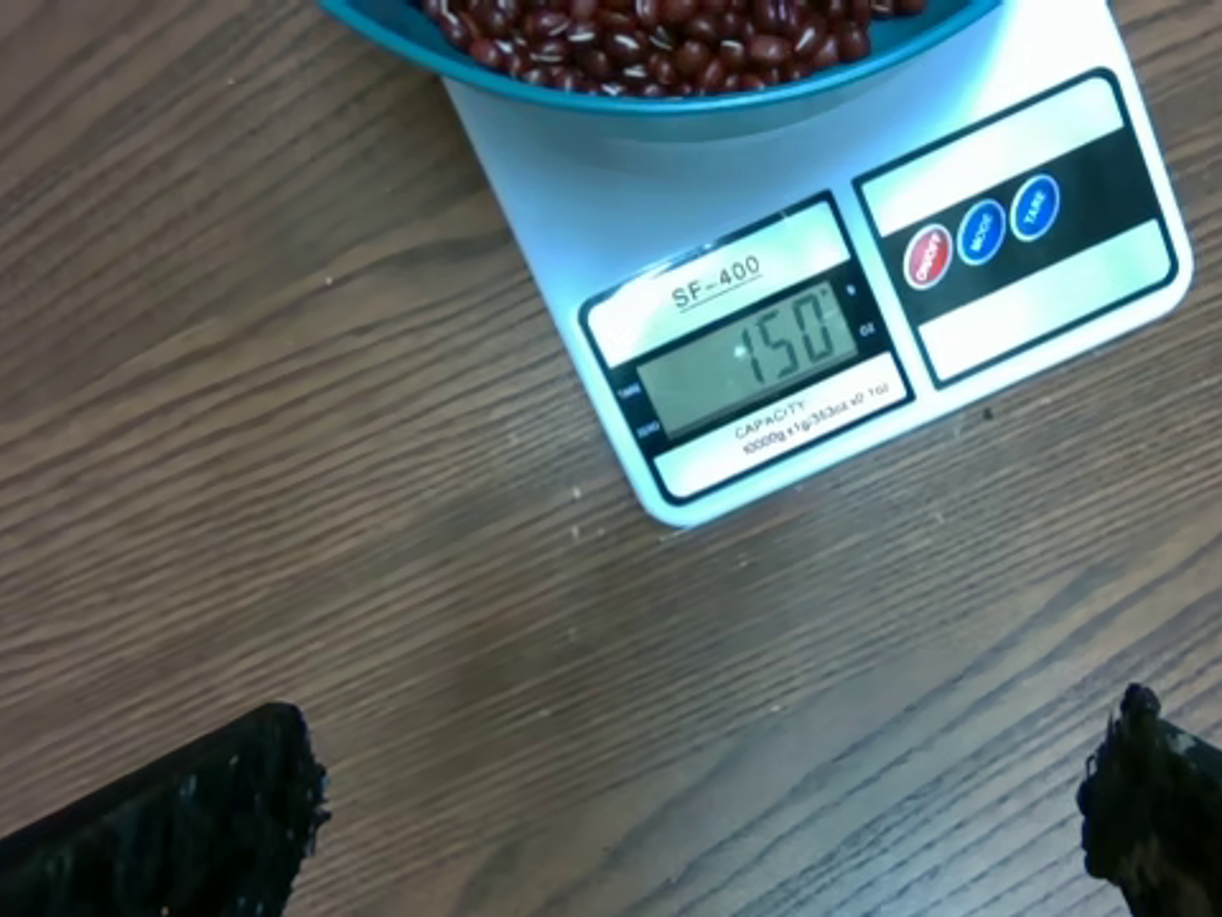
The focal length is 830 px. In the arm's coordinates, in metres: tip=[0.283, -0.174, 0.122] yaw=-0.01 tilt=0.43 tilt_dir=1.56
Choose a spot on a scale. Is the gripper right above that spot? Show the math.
Scale: pixel (1022, 281)
Where the gripper would land: (718, 572)
Error right in the picture ≈ 0.075 m
Error up in the picture ≈ 0.077 m
Picture right, in the arm's axes = (cos(yaw), sin(yaw)) = (cos(-0.01), sin(-0.01)) = (1.000, -0.010)
Picture up, in the arm's axes = (-sin(yaw), cos(yaw)) = (0.010, 1.000)
Move = error right × picture right + error up × picture up = 0.075 × (1.000, -0.010) + 0.077 × (0.010, 1.000) = (0.076, 0.076) m
Target = tip + move = (0.283, -0.174) + (0.076, 0.076) = (0.359, -0.098) m
Length of the move = √(0.076² + 0.076²) = 0.107 m
Lined up (within 0.02 m)? 0.107 ≥ 0.02, so no
